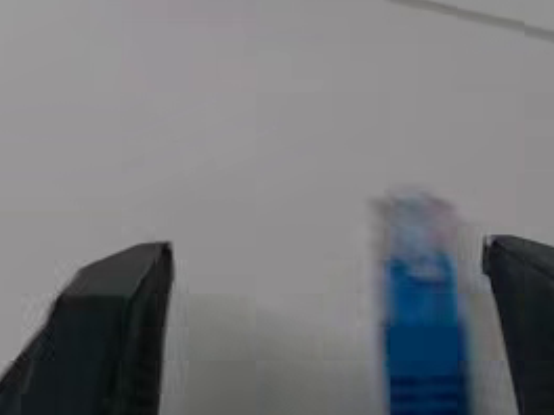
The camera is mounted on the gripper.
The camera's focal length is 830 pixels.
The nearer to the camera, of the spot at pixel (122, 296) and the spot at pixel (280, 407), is the spot at pixel (122, 296).
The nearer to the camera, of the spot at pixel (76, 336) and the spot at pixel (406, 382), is the spot at pixel (76, 336).
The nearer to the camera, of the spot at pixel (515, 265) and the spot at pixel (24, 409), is the spot at pixel (24, 409).
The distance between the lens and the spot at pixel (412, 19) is 16.7 centimetres.
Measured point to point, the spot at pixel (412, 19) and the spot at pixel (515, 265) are 8.8 centimetres apart.
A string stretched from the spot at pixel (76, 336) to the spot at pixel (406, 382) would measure 4.8 centimetres.
